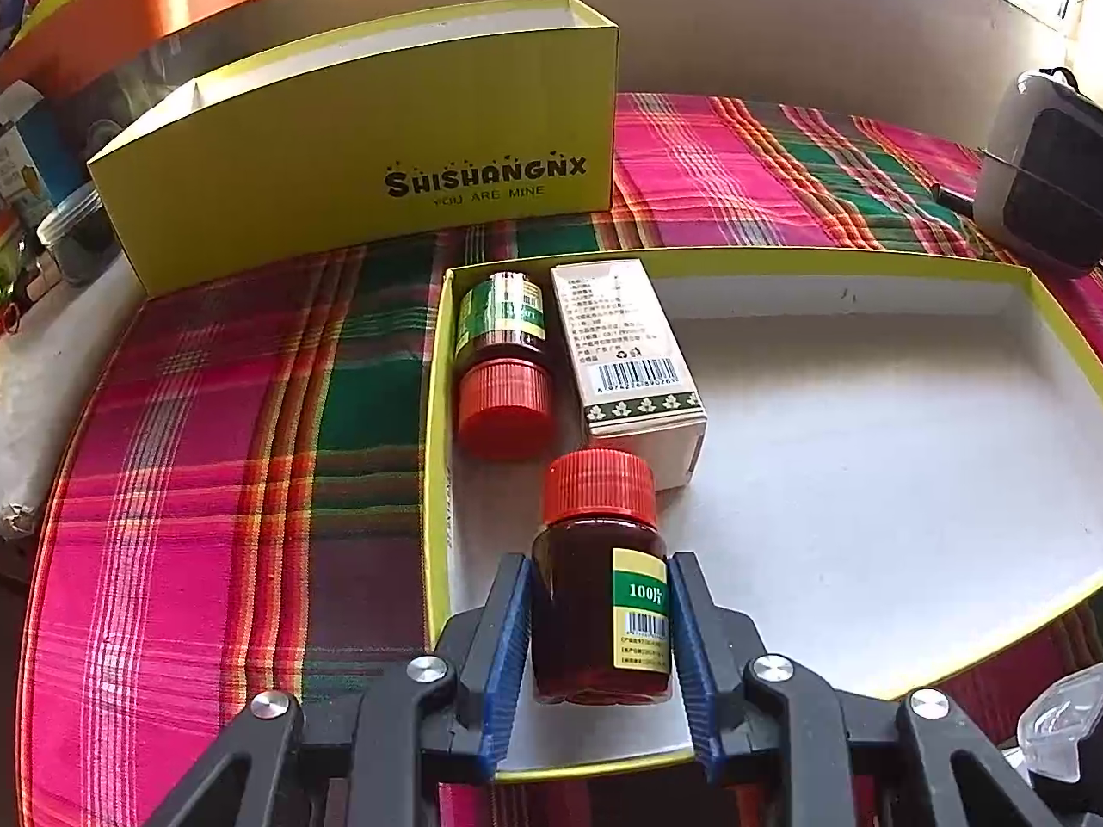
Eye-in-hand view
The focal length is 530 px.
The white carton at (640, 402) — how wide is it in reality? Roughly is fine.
3 centimetres
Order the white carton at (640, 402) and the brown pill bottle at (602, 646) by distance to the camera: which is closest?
The brown pill bottle
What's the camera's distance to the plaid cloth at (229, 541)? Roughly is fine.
14 centimetres
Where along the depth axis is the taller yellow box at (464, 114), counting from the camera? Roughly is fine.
19 centimetres
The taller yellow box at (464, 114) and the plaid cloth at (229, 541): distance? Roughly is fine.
19 centimetres
